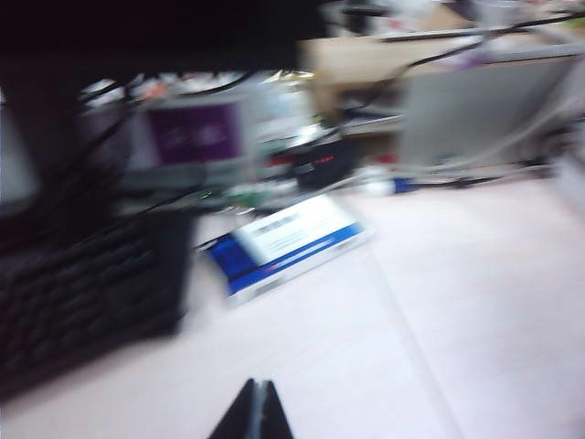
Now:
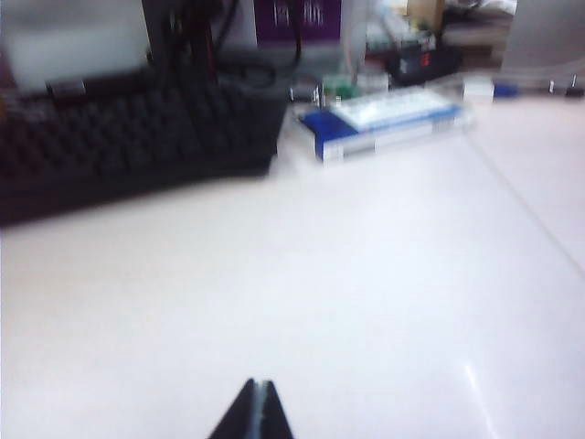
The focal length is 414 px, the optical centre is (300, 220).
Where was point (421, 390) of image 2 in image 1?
out of view
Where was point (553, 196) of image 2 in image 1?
[440, 329]
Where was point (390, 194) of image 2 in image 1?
[298, 342]
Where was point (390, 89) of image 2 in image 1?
[298, 191]
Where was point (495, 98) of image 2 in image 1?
[395, 194]
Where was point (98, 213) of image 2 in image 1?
[5, 407]
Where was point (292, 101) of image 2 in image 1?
[203, 210]
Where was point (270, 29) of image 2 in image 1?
[172, 151]
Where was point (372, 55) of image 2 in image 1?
[278, 152]
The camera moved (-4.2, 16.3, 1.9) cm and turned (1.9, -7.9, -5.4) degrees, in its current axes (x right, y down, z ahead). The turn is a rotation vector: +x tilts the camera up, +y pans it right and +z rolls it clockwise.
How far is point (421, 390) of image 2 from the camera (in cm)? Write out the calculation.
Same point in image 1: out of view, so can't triangulate
Depth by eye ≈ 23.2 cm
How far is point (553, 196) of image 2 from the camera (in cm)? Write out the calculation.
Same point in image 1: (440, 329)
Lens distortion: small
Without the rotation = (440, 329) rotated by (-1.9, 7.9, 5.4) degrees = (496, 367)
Parallax in y = 367 - 196 = 171 px
Pixels from centre = 367 - 220 = 147 px
Depth = (focal length × move down - pixels from centre × move ahead) / parallax = (414 × 16.3 - 147 × 1.9) / 171 = (6748.2 - 279.3) / 171 = 6468.9 / 171 = 37.8 cm
